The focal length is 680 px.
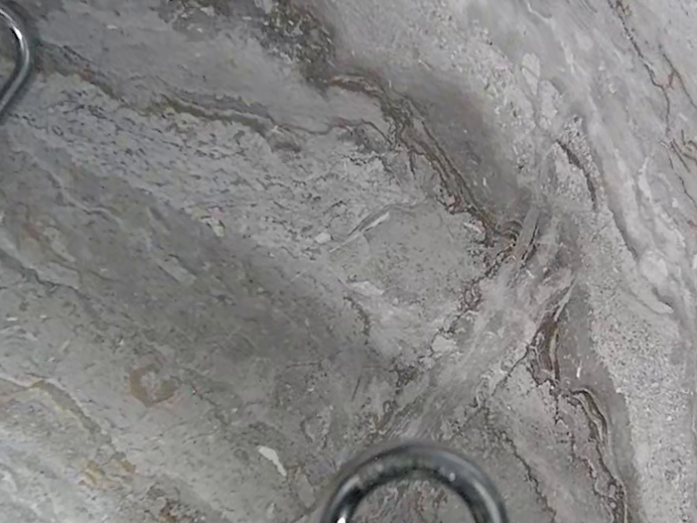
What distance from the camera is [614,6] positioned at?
33.6 cm

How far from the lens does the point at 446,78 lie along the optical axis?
287 millimetres

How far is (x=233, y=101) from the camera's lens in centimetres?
24.4

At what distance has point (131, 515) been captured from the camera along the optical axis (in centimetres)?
22.4

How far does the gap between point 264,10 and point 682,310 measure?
0.26 m

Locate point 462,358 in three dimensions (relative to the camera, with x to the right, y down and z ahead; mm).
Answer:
(51, 39, 288)

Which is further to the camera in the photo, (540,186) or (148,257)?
(540,186)

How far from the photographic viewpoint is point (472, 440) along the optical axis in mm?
290

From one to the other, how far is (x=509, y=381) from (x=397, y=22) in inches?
5.94

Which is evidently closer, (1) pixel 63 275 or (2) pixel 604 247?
(1) pixel 63 275

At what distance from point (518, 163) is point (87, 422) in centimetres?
20.1

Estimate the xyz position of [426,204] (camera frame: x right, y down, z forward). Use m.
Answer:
(0.034, -0.022, 0.281)

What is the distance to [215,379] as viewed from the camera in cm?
23.8

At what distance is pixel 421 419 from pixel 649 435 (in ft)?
0.49

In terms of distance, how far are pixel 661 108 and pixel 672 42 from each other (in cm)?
3.5

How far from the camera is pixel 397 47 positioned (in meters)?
0.28

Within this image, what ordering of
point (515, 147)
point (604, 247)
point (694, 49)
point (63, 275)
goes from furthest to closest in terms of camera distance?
point (694, 49) → point (604, 247) → point (515, 147) → point (63, 275)

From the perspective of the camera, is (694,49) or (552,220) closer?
(552,220)

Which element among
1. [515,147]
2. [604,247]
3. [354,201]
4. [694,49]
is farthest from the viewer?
[694,49]

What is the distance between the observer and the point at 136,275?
22.8 centimetres

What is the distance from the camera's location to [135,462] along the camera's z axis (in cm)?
22.5

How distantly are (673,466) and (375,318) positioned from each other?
0.21 m

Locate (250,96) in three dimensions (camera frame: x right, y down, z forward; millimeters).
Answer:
(-33, -53, 247)
